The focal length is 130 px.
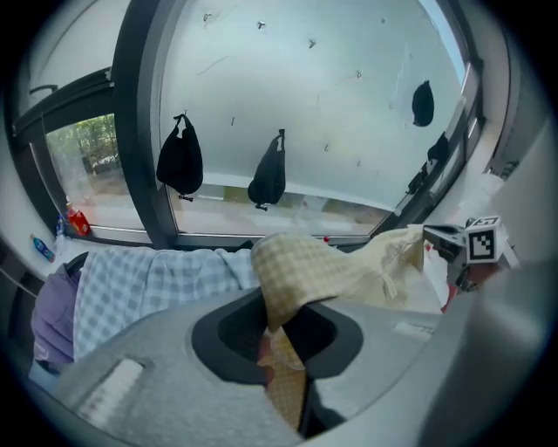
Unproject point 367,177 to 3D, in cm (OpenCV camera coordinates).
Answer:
(49.6, -24.5, 61.1)

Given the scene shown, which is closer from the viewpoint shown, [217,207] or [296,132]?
[296,132]

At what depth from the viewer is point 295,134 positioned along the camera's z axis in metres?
0.398

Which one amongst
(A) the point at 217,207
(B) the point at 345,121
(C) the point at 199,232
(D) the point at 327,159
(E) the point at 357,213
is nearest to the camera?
(B) the point at 345,121

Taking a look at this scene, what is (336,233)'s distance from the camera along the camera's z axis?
1.027 m

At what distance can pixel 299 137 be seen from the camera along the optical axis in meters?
0.410

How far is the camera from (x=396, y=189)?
751 millimetres

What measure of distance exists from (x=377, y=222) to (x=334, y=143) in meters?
1.072

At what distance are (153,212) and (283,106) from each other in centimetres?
55.0

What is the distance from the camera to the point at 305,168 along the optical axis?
50.5 cm

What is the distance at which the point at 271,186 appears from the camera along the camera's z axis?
0.462 metres

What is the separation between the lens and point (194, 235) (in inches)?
24.54

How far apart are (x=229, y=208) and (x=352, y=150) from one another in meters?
0.601

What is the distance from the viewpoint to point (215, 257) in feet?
0.528

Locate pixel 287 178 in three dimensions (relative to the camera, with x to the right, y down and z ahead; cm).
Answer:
(4.7, -18.1, 52.2)

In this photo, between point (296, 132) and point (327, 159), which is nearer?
point (296, 132)

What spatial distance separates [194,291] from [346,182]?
28.12 inches
